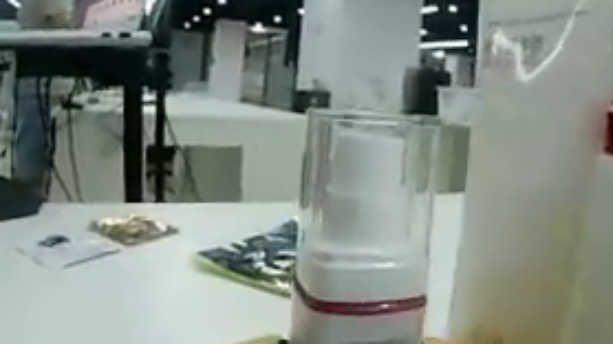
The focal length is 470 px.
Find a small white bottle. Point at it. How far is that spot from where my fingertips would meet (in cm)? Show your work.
Where the fingertips would meet: pixel (392, 330), depth ≈ 12.8 cm
Small white bottle: pixel (367, 190), depth ≈ 9.9 cm
Ahead = object depth - fingertip depth = 9.9 - 12.8 = -2.9 cm
Right of the fingertips ≈ -0.8 cm
Down from the fingertips ≈ -4.5 cm
Straight-line distance = √(ahead² + right² + down²) = √((-2.9)² + (-0.8)² + (-4.5)²) = 5.4 cm
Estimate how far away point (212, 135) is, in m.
1.83
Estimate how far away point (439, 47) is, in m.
5.44
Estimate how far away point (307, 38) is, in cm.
498.7
